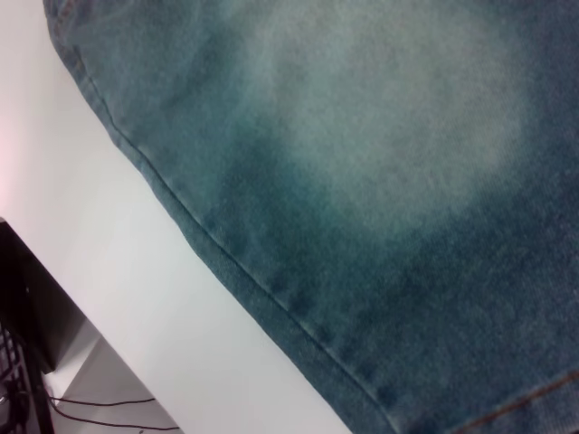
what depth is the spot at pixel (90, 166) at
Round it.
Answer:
15 inches
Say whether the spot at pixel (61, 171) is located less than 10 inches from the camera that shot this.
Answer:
No
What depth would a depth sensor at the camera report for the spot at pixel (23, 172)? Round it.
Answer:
17 inches
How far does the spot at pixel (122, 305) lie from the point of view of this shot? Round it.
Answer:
14 inches
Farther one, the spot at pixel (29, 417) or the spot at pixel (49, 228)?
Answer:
The spot at pixel (29, 417)
